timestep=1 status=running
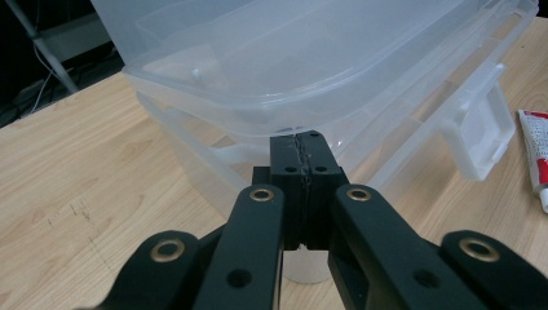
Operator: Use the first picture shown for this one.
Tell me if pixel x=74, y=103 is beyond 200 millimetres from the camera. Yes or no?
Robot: Yes.
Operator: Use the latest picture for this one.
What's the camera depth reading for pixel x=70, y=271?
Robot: Around 219 millimetres.
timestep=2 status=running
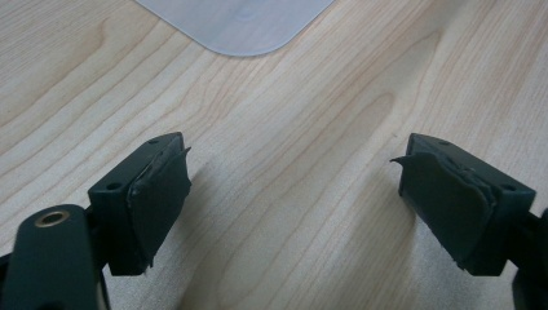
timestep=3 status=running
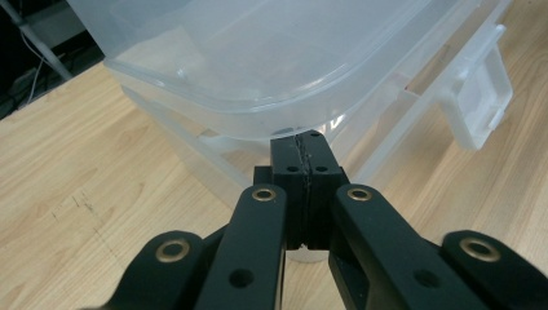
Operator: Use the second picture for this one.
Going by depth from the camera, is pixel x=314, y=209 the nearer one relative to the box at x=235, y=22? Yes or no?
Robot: Yes.
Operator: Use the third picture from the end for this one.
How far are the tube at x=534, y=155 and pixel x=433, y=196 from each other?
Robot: Around 101 millimetres.
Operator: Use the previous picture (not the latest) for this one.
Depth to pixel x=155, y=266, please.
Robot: Around 91 millimetres.
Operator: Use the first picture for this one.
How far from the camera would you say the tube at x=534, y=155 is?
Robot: Around 247 millimetres.
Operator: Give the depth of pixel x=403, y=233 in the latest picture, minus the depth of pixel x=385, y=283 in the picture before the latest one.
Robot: -27 millimetres.
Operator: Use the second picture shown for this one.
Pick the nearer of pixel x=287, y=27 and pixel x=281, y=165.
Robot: Pixel x=281, y=165.
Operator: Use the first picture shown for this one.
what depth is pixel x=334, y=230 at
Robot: Around 83 millimetres.
